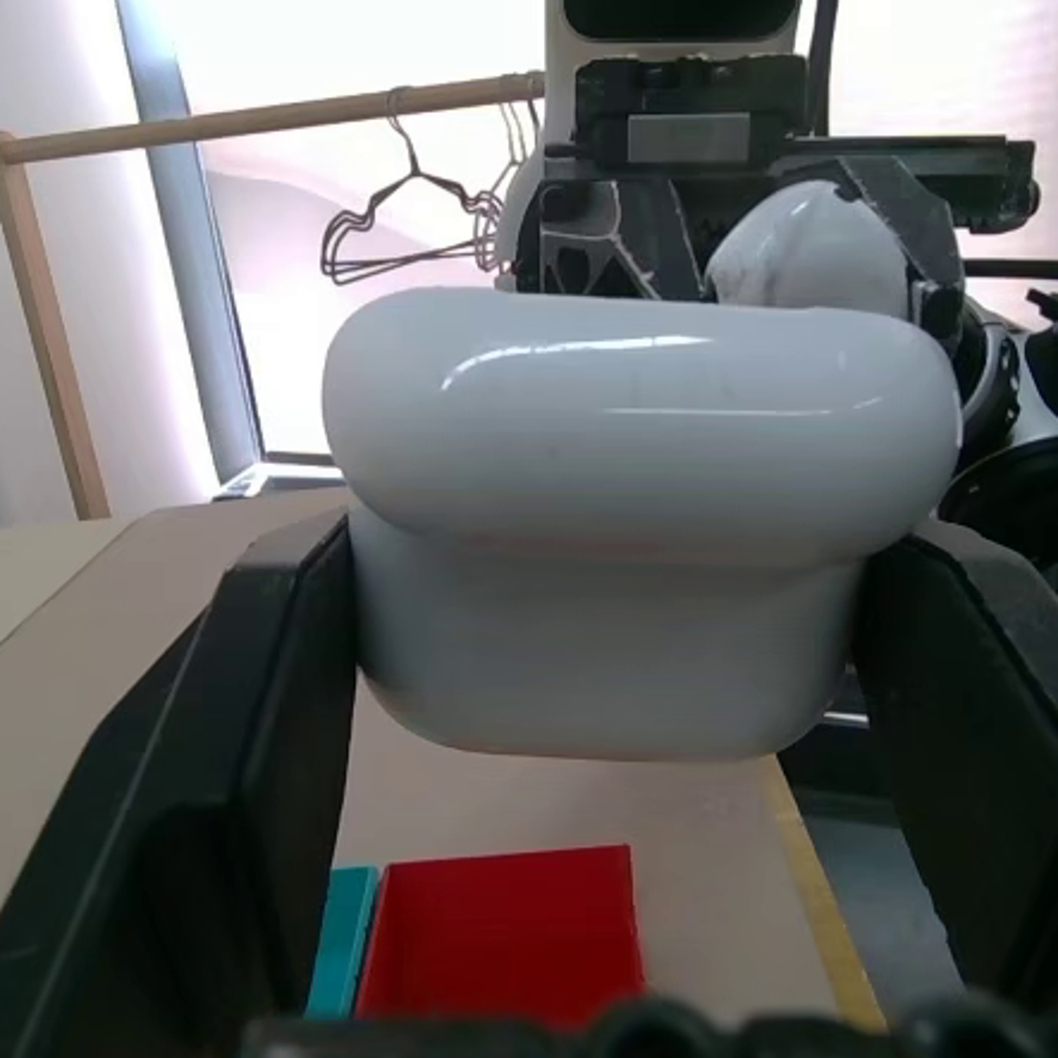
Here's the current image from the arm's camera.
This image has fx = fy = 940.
### How wide is the white case, so I know how far to open the claw?
about 0.050 meters

